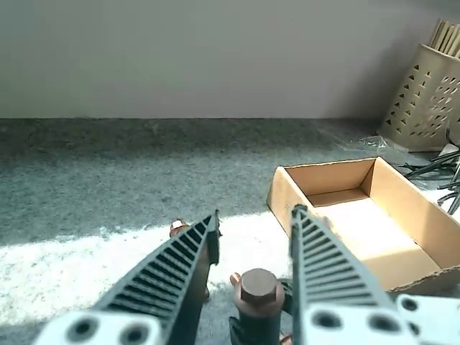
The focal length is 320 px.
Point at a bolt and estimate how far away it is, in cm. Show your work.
Position in the image: (259, 282)
Edge pixels: (241, 286), (276, 286)
Size in pixels = 276 - 241 = 35 px
True size ≈ 1.4 cm
Distance = focal length × true size / size in pixels = 320 × 1.4 / 35 = 12.8 cm
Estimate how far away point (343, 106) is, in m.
0.587
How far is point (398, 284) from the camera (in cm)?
31.0
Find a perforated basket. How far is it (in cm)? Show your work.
Position in the image: (425, 104)
Edge pixels: (409, 149), (454, 57)
Size in pixels = √((454 - 409)² + (149 - 57)²) = 102 px
True size ≈ 15.6 cm
Distance = focal length × true size / size in pixels = 320 × 15.6 / 102 = 48.9 cm
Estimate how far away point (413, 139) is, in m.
0.522
